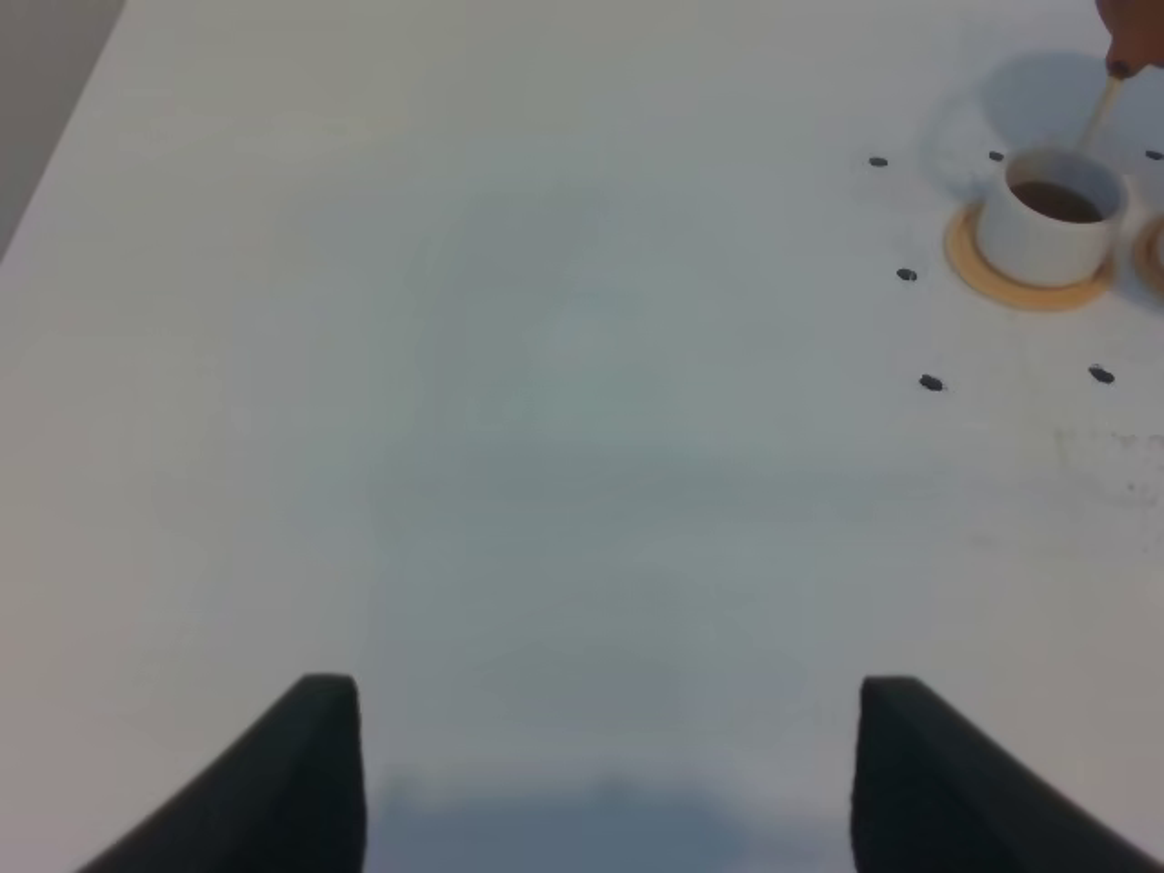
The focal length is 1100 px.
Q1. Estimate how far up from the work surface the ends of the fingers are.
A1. 195 mm

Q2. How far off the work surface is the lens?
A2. 311 mm

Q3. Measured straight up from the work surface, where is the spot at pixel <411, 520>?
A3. 0 mm

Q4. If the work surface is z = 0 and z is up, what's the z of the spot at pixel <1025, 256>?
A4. 16 mm

